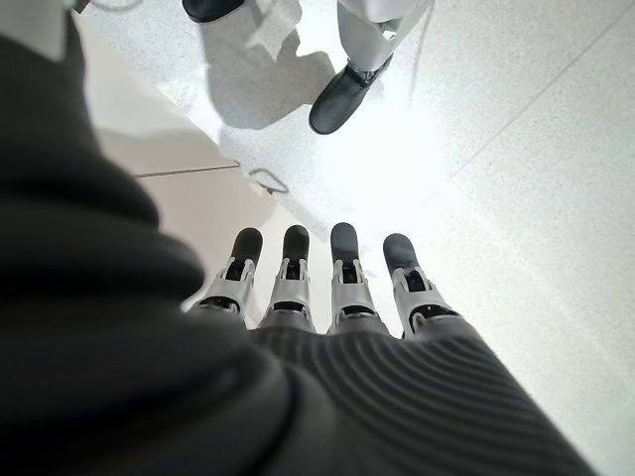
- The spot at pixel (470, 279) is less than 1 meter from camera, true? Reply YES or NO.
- YES
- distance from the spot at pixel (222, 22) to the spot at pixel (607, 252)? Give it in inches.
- 32.7 inches
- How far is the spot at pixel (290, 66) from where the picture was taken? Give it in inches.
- 20.2 inches
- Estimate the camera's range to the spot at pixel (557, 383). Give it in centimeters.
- 62.7 centimeters
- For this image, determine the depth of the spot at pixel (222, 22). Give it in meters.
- 0.502 meters
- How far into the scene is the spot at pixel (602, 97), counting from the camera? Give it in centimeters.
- 48.5 centimeters
